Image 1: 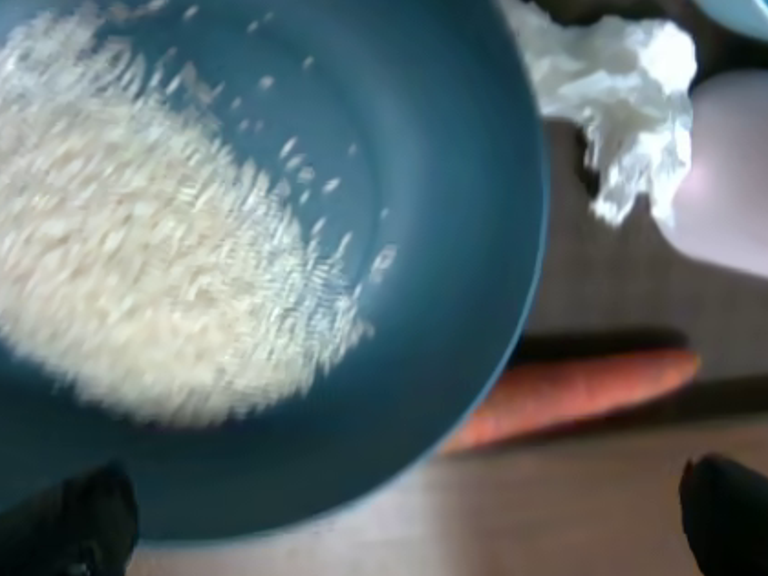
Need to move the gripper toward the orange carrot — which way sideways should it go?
right

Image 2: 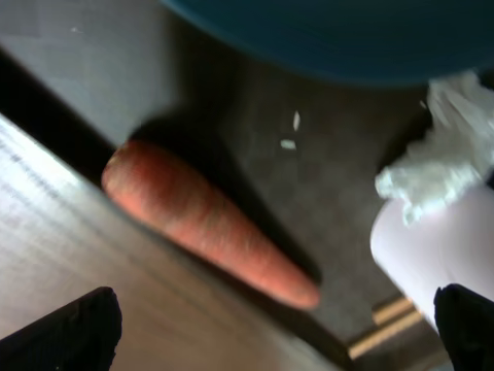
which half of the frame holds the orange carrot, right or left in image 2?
left

